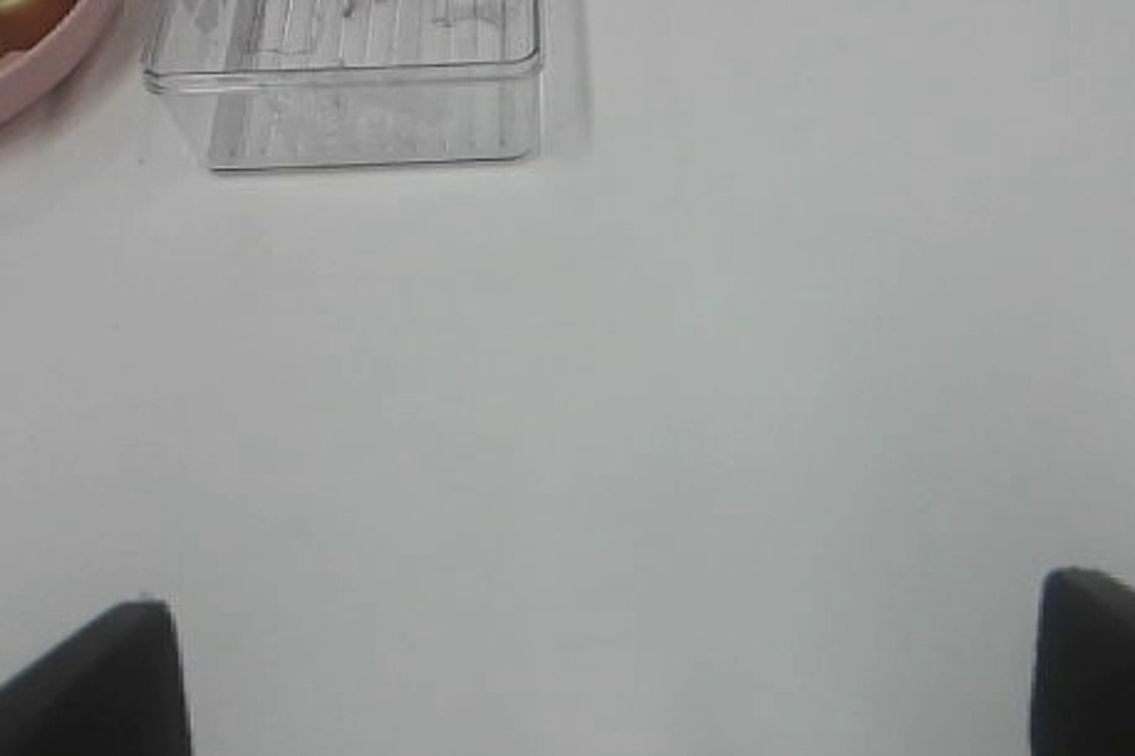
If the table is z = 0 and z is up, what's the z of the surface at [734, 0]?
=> 0 mm
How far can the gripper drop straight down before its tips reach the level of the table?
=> 211 mm
